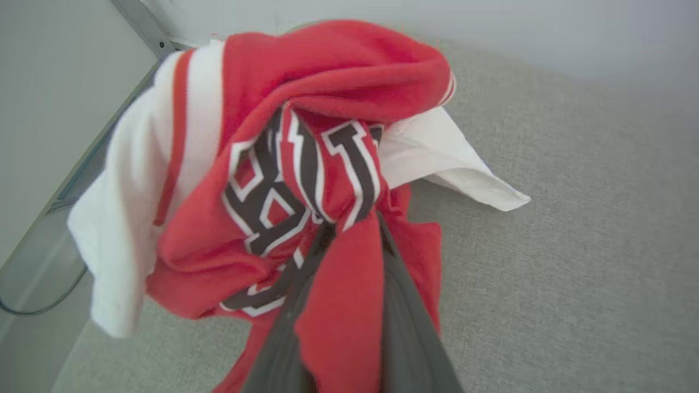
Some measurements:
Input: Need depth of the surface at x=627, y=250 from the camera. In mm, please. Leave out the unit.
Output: 150
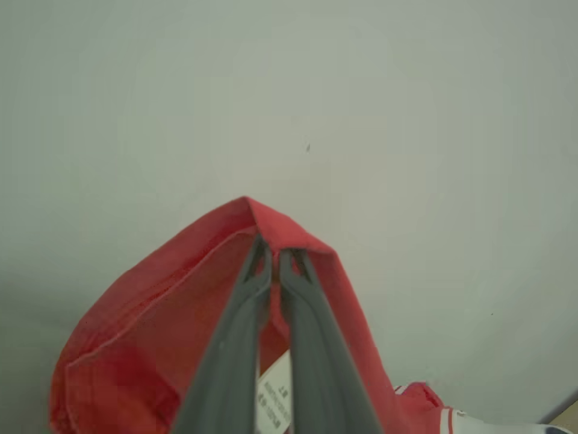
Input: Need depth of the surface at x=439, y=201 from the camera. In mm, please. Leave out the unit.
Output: 457
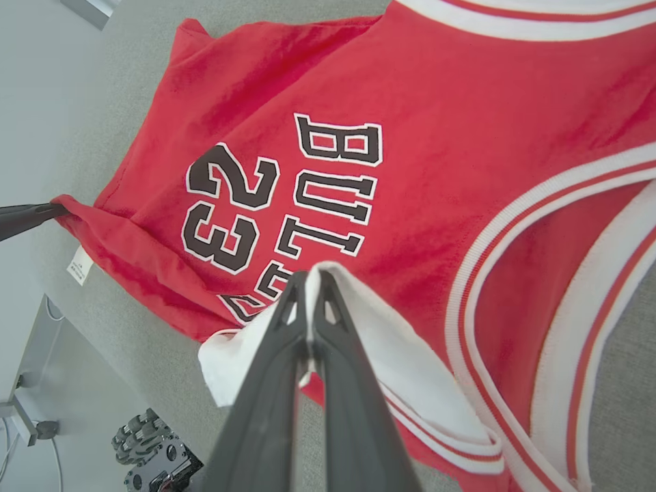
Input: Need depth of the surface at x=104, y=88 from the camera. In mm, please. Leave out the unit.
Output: 441
